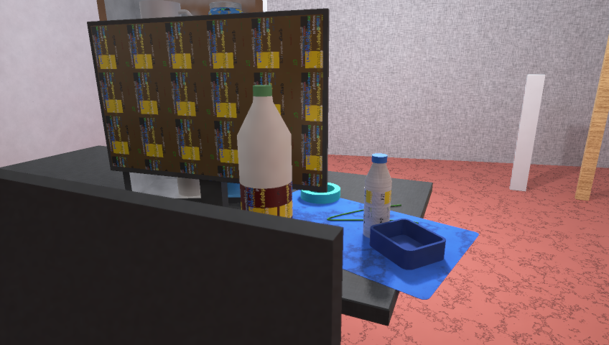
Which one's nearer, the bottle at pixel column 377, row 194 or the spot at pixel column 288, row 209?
the spot at pixel column 288, row 209
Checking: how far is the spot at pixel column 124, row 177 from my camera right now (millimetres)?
roughly 925 millimeters
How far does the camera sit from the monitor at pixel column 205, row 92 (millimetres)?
roughly 750 millimeters
